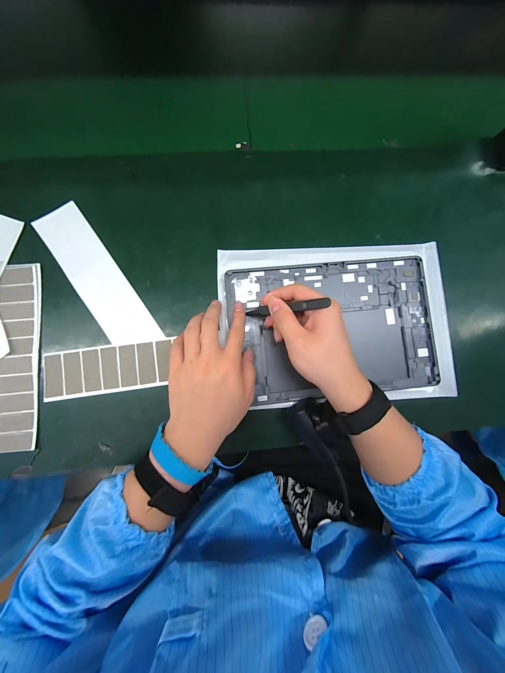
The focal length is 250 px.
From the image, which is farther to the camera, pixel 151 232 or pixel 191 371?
pixel 151 232

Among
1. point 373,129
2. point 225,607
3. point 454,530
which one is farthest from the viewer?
point 373,129

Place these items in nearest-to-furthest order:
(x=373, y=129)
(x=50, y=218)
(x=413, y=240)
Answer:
(x=50, y=218), (x=413, y=240), (x=373, y=129)

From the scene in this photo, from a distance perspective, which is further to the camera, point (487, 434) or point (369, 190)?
point (487, 434)

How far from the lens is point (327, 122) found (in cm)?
55.0

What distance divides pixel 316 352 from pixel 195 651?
22.4cm

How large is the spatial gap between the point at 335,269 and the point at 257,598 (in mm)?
331

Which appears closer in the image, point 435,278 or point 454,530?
point 454,530

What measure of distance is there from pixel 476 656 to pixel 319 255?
357mm

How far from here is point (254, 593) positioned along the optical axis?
195mm

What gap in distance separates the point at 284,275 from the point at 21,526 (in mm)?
756

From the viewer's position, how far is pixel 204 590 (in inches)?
7.84

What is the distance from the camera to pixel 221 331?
0.31 meters

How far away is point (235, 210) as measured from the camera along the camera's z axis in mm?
333

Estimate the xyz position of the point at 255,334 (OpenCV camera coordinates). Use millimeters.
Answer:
(4, -3, 313)

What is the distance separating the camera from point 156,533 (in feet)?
0.80

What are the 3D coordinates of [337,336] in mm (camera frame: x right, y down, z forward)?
(81, 0, 239)

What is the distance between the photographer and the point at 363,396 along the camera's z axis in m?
0.24

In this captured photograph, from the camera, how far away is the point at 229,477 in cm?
38.9

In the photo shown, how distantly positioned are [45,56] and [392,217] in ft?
2.57

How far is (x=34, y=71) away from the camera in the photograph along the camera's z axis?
0.53 metres

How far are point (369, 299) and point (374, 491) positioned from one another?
0.23 metres

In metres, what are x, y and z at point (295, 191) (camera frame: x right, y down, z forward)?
(0.058, -0.197, 0.342)
